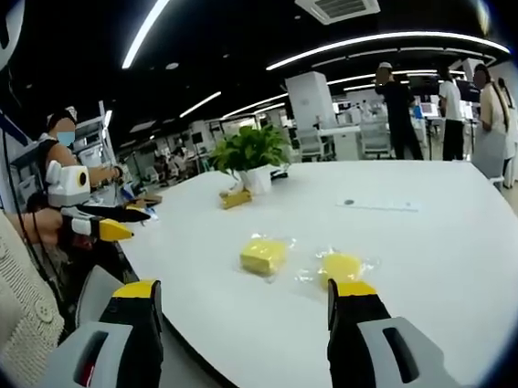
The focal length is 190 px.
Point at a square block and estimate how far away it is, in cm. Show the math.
Position in the image: (263, 254)
Endpoints: (240, 252), (283, 261)
Span in pixels = sqrt((283 - 240)^2 + (261 - 252)^2) = 44 px
Actual span: about 10.0 cm
Depth = focal length * actual span / span in pixels = 190 * 10.0 / 44 = 43.2 cm
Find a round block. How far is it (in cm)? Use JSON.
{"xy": [341, 267], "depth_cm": 30.1}
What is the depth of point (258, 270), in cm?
42.0
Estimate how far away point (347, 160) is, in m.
2.951
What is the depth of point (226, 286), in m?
0.396
